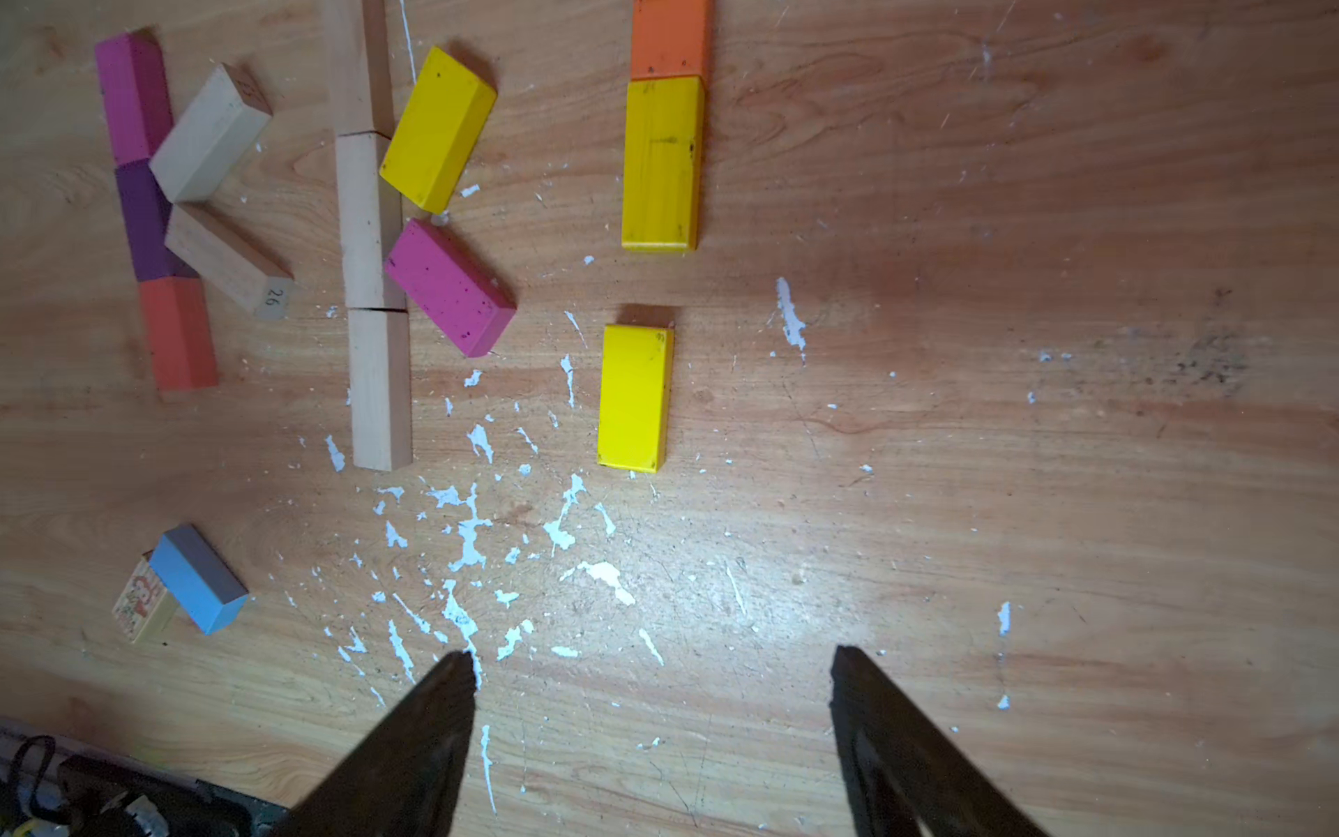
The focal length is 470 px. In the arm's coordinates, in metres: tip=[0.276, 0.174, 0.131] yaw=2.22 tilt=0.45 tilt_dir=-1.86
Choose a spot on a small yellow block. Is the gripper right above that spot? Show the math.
Small yellow block: pixel (639, 350)
Spot straight below the gripper: (731, 502)
Offset right in the image: about -0.038 m
Offset up in the image: about 0.063 m
Image right, in the arm's axes = (cos(yaw), sin(yaw)) = (cos(2.22), sin(2.22)) = (-0.605, 0.797)
Image up, in the arm's axes = (-sin(yaw), cos(yaw)) = (-0.797, -0.605)
Move = offset right * image right + offset up * image up = -0.038 * (-0.605, 0.797) + 0.063 * (-0.797, -0.605) = (-0.027, -0.068) m
Target = tip + move = (0.276, 0.174) + (-0.027, -0.068) = (0.249, 0.106) m
Length of the move = sqrt((-0.027)^2 + (-0.068)^2) = 0.073 m
Lined up (within 0.02 m)? 0.073 >= 0.02, so no
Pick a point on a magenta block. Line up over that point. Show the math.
Magenta block: pixel (457, 298)
Spot straight below the gripper: (731, 502)
Offset right in the image: about -0.126 m
Offset up in the image: about 0.084 m
Image right, in the arm's axes = (cos(yaw), sin(yaw)) = (cos(2.22), sin(2.22)) = (-0.605, 0.797)
Image up, in the arm's axes = (-sin(yaw), cos(yaw)) = (-0.797, -0.605)
Move = offset right * image right + offset up * image up = -0.126 * (-0.605, 0.797) + 0.084 * (-0.797, -0.605) = (0.009, -0.151) m
Target = tip + move = (0.276, 0.174) + (0.009, -0.151) = (0.285, 0.023) m
Length of the move = sqrt(0.009^2 + (-0.151)^2) = 0.151 m
Lined up before moving (within 0.02 m)? 0.151 >= 0.02, so no
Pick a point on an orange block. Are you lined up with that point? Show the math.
Orange block: pixel (667, 62)
Spot straight below the gripper: (731, 502)
Offset right in the image: about -0.026 m
Offset up in the image: about 0.166 m
Image right, in the arm's axes = (cos(yaw), sin(yaw)) = (cos(2.22), sin(2.22)) = (-0.605, 0.797)
Image up, in the arm's axes = (-sin(yaw), cos(yaw)) = (-0.797, -0.605)
Move = offset right * image right + offset up * image up = -0.026 * (-0.605, 0.797) + 0.166 * (-0.797, -0.605) = (-0.117, -0.121) m
Target = tip + move = (0.276, 0.174) + (-0.117, -0.121) = (0.159, 0.053) m
Length of the move = sqrt((-0.117)^2 + (-0.121)^2) = 0.168 m
Lined up (within 0.02 m)? 0.168 >= 0.02, so no
